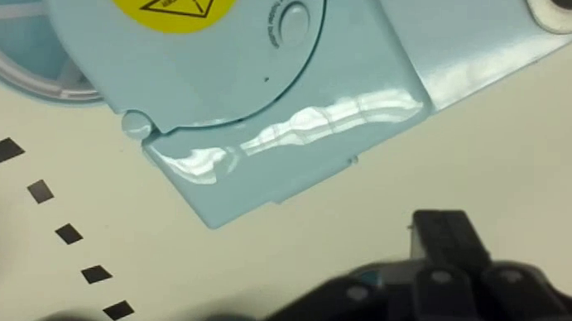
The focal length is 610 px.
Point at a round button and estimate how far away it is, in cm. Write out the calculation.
Position in the image: (294, 24)
Opposite edges: (294, 2), (294, 45)
Size in the image = 45 - 2 = 43 px
Actual size ≈ 1.9 cm
Distance from the camera = focal length * actual size / size in the image = 610 * 1.9 / 43 = 27.0 cm
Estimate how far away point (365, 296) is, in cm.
12.0
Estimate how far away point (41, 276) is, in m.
0.606
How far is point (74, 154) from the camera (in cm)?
53.9
